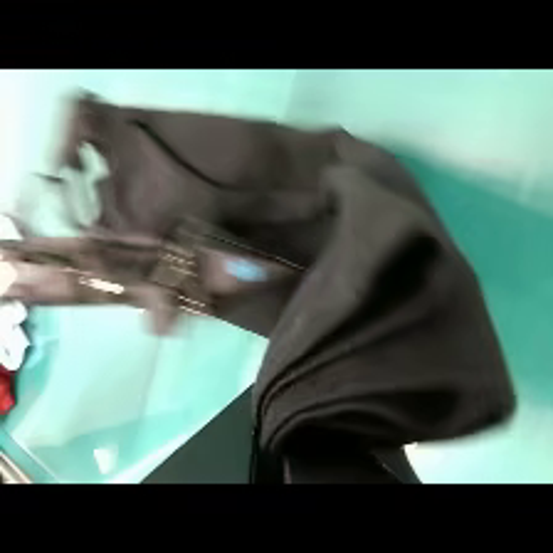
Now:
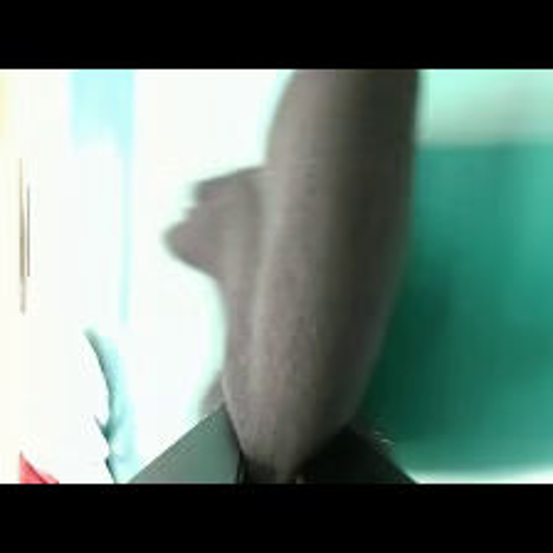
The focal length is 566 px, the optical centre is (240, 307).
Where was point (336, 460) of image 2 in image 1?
on the gripper
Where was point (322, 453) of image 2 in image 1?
on the gripper
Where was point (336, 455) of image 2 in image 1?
on the gripper
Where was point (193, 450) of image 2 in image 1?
on the gripper
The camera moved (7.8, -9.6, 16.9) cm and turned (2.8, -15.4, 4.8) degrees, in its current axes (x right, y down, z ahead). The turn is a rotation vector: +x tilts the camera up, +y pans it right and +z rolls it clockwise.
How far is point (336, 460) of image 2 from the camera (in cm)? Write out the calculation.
Same point in image 1: it moves with the camera, so can't triangulate
Depth by eye: about 11.3 cm
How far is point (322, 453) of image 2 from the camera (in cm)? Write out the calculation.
Same point in image 1: it moves with the camera, so can't triangulate
Depth by eye: about 11.8 cm
